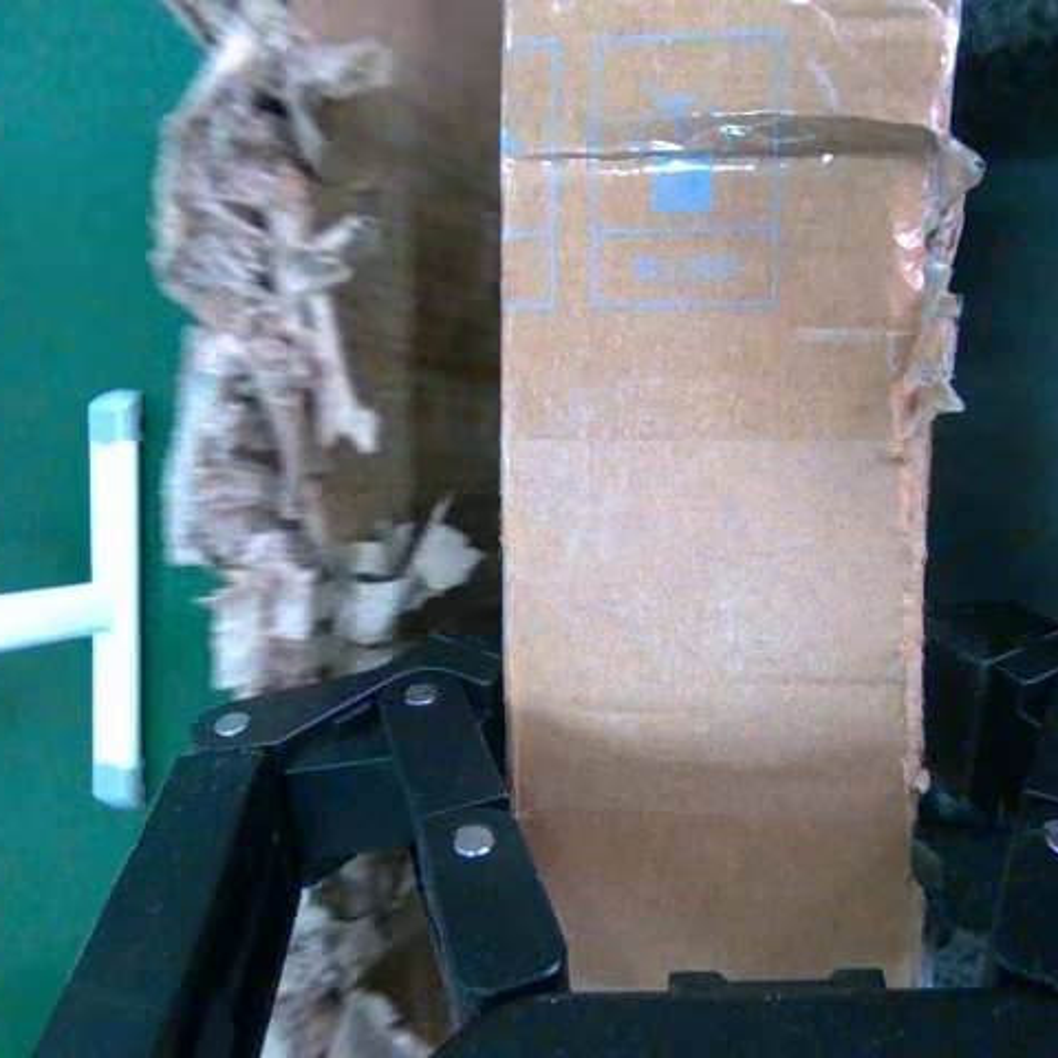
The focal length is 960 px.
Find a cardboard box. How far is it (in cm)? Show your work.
Pixel: (737, 175)
Edge pixels: (503, 493), (924, 493)
Apparent size = 924 - 503 = 421 px
Physical size ≈ 5.3 cm
Depth = focal length · physical size / apparent size = 960 · 5.3 / 421 = 12.1 cm
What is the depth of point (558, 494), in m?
0.124
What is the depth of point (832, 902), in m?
0.124
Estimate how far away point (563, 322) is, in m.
0.122
